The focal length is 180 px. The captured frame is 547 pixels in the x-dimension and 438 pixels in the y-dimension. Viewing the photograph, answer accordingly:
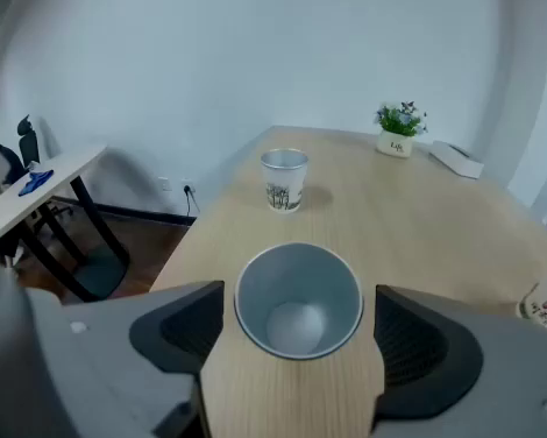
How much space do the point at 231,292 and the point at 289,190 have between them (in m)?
0.155

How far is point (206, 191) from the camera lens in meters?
1.086

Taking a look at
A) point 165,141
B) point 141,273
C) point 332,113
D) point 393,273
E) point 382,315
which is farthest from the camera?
point 141,273

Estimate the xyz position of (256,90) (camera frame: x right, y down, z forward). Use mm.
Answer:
(-87, -562, 658)

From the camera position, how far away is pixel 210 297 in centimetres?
7.8

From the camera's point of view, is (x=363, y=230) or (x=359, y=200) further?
(x=359, y=200)

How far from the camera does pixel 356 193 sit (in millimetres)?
325

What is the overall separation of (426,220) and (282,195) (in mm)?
276

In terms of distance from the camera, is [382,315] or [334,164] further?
[334,164]

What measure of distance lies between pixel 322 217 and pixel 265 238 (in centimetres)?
10.0

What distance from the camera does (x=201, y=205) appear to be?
3.855ft

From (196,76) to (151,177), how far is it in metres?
0.751

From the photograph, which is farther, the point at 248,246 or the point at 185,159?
the point at 185,159

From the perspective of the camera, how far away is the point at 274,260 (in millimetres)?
108

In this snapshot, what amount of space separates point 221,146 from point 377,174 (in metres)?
0.769

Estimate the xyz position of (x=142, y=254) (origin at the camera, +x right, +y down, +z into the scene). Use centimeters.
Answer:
(-95.0, 27.0, 114.1)

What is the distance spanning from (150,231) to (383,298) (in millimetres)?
1622

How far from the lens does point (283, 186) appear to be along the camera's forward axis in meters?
0.247

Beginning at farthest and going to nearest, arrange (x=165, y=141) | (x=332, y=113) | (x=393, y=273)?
1. (x=165, y=141)
2. (x=332, y=113)
3. (x=393, y=273)

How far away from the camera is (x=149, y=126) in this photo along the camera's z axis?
0.842m

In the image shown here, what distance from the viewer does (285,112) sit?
70.3 centimetres

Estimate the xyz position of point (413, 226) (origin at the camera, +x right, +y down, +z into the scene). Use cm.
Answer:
(24.2, 1.8, 25.1)

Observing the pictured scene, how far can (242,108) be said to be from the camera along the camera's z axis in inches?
28.48
